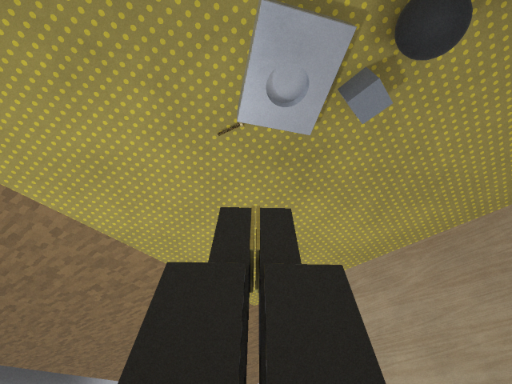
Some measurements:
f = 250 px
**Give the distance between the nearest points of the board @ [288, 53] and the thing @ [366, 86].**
about 13 millimetres

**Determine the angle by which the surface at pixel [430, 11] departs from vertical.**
about 41 deg

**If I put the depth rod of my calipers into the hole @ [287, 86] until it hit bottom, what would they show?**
about 8 millimetres

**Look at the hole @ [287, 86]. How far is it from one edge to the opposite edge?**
about 31 millimetres

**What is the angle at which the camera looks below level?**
about 47 deg

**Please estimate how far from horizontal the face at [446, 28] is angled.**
about 10 deg

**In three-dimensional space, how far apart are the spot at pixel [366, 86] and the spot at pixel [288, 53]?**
about 61 millimetres

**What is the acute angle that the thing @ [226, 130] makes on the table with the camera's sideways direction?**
about 25 deg

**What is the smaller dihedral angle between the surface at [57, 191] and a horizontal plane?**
about 0 deg

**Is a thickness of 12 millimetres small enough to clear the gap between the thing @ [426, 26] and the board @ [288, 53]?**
yes

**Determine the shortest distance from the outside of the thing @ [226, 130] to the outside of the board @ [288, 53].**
about 5 millimetres

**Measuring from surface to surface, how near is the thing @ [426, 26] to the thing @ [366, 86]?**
about 19 millimetres

